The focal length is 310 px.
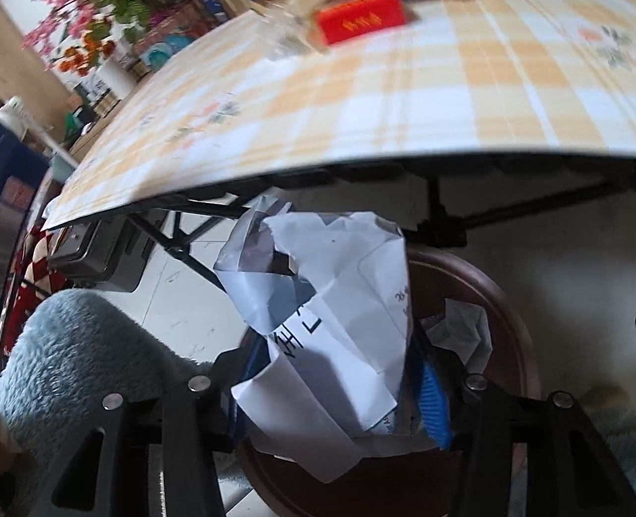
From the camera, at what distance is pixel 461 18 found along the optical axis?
0.451ft

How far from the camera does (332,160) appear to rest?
11.1 cm

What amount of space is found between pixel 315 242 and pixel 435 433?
67 millimetres

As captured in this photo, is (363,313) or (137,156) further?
(137,156)

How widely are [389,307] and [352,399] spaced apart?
0.032m

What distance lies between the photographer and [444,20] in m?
0.142

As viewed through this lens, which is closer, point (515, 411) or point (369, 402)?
point (515, 411)

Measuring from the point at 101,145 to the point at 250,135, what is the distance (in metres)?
0.435

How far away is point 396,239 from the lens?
9.2 centimetres

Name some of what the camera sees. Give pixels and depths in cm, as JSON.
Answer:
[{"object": "crumpled white paper wad", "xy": [327, 299], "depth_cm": 8.8}]

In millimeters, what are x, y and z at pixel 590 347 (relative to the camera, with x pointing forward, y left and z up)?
(372, -492, -169)

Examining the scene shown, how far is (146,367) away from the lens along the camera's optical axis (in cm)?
25.4

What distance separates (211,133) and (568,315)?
24.31 inches

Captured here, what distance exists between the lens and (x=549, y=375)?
0.396 metres

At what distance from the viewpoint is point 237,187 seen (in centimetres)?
13.9

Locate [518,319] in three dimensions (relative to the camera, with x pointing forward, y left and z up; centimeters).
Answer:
(18.5, -14.5, -4.6)

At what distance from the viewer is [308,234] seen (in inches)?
3.75

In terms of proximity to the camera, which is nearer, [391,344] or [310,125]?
[391,344]
